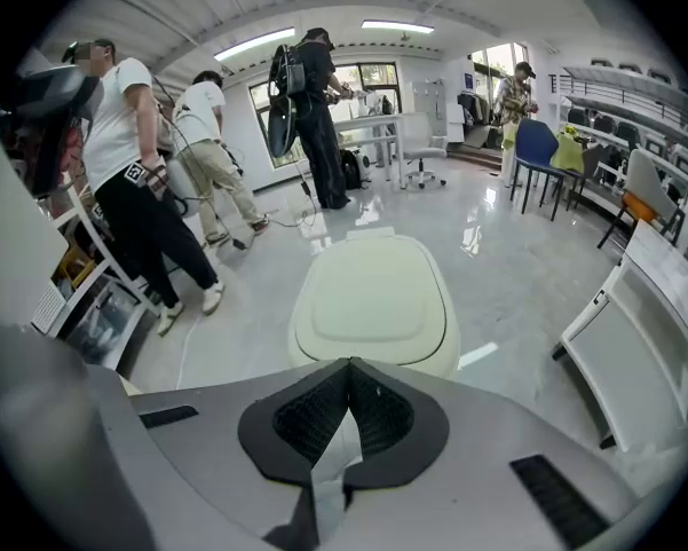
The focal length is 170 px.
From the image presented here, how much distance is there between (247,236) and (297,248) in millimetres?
781

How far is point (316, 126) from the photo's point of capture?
107.9cm

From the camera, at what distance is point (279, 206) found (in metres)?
2.205

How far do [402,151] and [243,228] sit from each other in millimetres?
1948

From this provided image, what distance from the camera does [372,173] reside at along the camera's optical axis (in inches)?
104.32

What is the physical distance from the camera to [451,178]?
1.878m

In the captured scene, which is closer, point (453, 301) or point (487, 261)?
point (453, 301)

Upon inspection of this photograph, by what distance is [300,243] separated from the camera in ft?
4.098

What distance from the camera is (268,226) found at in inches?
67.41

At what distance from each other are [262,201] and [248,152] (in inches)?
69.50

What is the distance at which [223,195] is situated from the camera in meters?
2.525

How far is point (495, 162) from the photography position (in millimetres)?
2183

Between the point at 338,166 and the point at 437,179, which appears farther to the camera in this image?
the point at 437,179

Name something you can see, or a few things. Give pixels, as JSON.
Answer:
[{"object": "trash bin", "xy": [373, 300]}]

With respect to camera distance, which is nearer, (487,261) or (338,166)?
(487,261)

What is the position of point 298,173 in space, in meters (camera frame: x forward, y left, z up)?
(3.872, 1.144, 2.523)

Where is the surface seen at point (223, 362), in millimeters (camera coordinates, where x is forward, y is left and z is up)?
(628, 529, -380)

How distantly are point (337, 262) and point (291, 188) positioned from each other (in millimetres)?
3385
